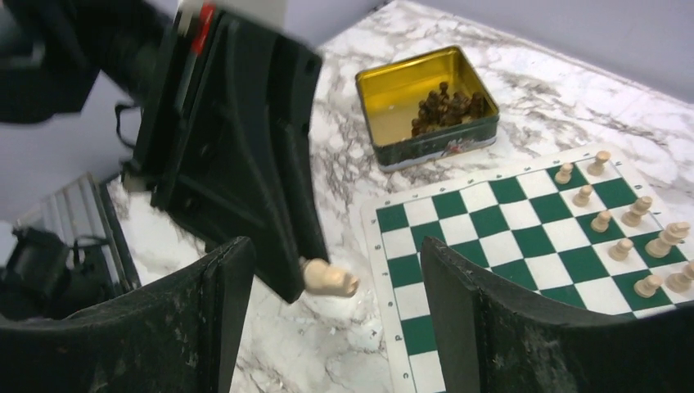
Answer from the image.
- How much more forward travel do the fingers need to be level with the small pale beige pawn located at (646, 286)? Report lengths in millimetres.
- 69 millimetres
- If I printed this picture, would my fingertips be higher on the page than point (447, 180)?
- nope
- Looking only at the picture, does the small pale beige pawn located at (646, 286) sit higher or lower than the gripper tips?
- lower
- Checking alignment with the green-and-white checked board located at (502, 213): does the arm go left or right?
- right
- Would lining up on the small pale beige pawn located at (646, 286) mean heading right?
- yep
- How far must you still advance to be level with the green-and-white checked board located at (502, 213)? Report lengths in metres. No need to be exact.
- 0.18 metres
